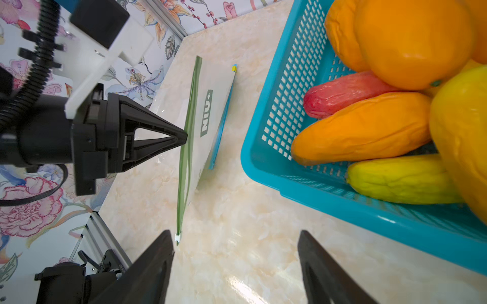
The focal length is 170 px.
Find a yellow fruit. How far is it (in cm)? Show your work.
Position in the image: (406, 179)
Opposite edges: (403, 156), (405, 203)
Apparent size = √((405 - 403)² + (203 - 156)²) = 47 px
Actual size ≈ 4.5 cm
Depth = focal length × actual size / apparent size = 170 × 4.5 / 47 = 16.3 cm
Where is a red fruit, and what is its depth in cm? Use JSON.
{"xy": [328, 97], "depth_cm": 23.2}
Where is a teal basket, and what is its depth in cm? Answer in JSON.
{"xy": [418, 231], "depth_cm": 11.3}
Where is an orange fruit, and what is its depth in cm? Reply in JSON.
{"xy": [415, 36], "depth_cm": 15.0}
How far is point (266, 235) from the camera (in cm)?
26.0
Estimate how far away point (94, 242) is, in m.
0.514
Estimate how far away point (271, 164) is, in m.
0.231
